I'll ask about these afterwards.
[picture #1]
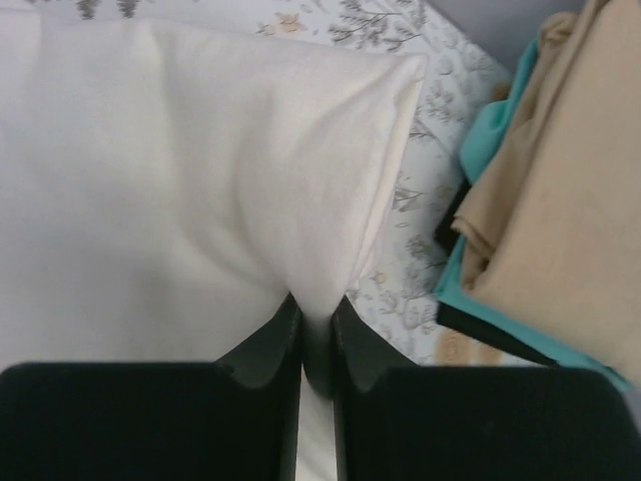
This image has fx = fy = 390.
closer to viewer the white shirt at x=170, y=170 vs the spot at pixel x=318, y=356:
The spot at pixel x=318, y=356
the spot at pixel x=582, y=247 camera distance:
0.243m
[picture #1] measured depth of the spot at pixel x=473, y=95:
0.303m
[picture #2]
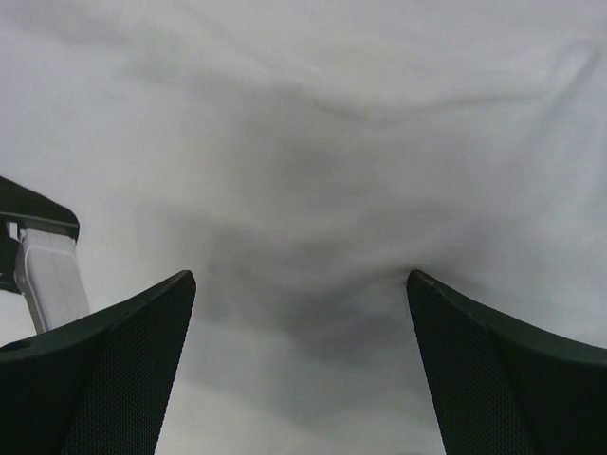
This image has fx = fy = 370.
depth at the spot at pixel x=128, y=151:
0.168m
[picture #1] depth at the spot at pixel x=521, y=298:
0.229m
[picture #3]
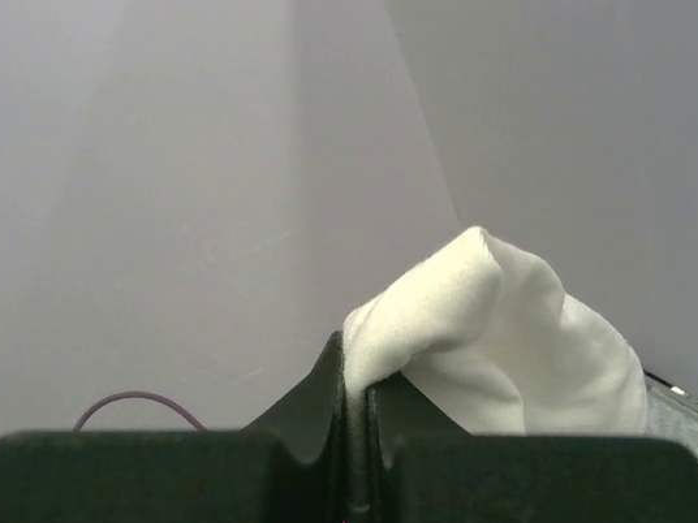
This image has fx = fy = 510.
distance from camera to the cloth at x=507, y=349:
0.141m
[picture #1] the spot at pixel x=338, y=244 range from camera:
0.152m
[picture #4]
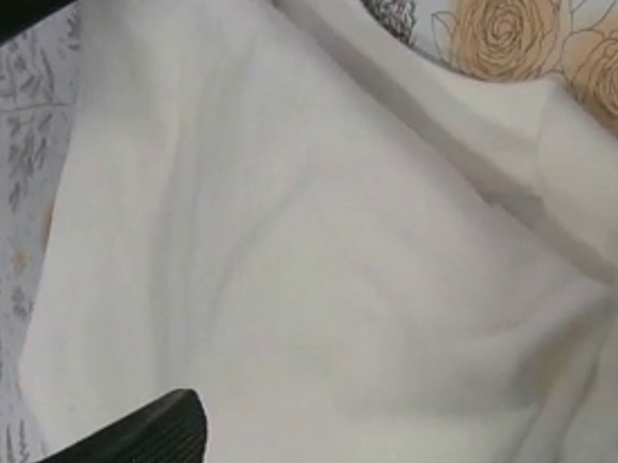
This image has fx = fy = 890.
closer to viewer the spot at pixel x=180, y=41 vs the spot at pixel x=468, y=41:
The spot at pixel x=468, y=41
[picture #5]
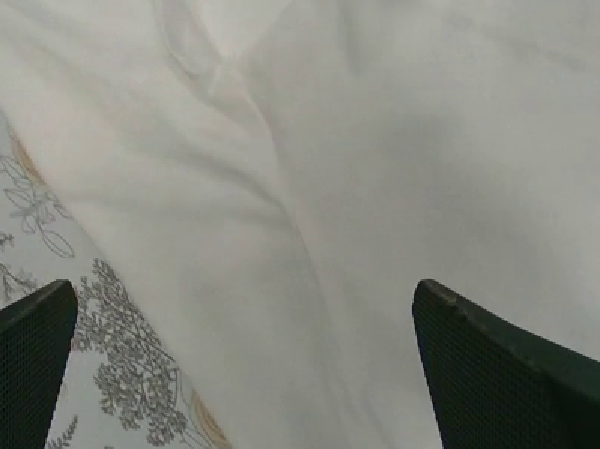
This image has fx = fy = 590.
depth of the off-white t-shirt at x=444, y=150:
0.211m
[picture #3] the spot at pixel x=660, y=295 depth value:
0.629m
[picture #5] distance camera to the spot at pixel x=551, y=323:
0.205m
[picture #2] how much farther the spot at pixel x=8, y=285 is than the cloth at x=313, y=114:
0.045m
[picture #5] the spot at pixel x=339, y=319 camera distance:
0.227m
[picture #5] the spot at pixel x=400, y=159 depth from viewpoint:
0.216m
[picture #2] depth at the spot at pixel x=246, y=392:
0.178m
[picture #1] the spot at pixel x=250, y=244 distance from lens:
0.157m
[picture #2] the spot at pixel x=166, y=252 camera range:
0.173m
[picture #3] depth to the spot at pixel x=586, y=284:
0.746m
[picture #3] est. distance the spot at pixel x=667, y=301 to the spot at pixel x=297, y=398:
0.668m
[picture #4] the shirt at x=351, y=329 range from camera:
0.227m
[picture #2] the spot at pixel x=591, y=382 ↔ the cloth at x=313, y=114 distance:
0.124m
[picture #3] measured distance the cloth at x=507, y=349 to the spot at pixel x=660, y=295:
0.601m
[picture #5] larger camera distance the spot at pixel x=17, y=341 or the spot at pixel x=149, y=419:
The spot at pixel x=149, y=419
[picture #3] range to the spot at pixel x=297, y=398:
0.093m
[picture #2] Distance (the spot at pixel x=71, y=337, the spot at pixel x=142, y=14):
0.138m
